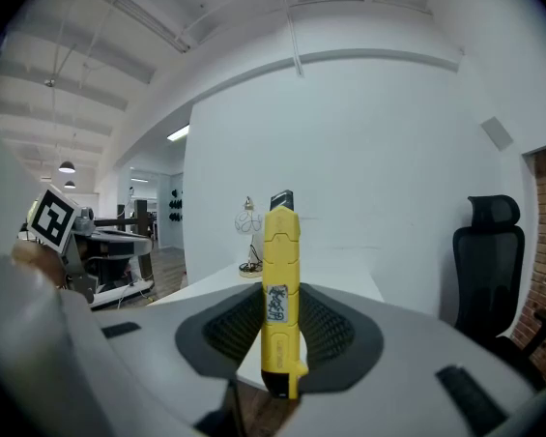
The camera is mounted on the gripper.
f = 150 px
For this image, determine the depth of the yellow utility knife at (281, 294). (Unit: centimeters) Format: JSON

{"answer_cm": 10.0}

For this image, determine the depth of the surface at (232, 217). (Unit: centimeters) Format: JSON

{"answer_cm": 95.3}

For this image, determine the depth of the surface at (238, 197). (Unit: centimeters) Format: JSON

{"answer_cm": 93.0}

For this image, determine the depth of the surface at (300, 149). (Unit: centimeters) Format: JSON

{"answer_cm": 76.3}

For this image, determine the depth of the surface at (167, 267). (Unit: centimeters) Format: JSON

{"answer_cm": 272.5}

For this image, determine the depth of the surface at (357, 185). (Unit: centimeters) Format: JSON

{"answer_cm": 65.8}

